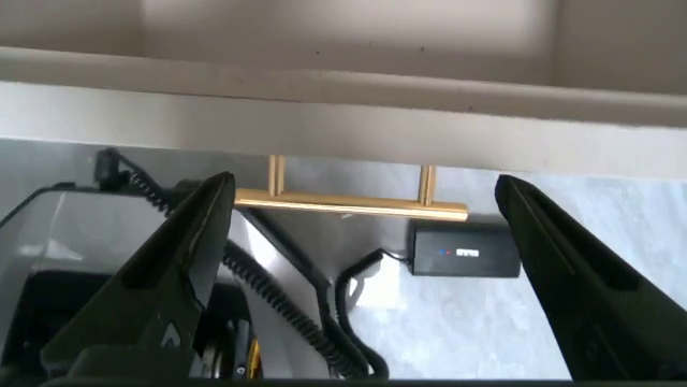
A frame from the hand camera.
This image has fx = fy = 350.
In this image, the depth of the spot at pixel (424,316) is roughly 693 millimetres.
